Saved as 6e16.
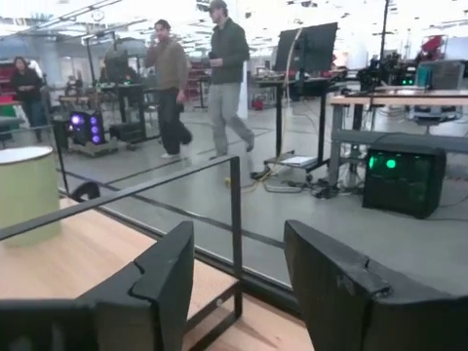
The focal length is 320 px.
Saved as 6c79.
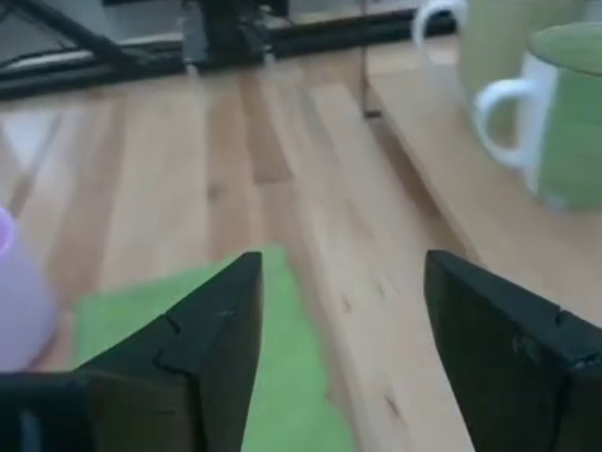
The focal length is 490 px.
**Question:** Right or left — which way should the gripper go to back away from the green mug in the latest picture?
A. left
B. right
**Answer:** A

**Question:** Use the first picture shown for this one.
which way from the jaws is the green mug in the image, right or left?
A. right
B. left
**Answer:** B

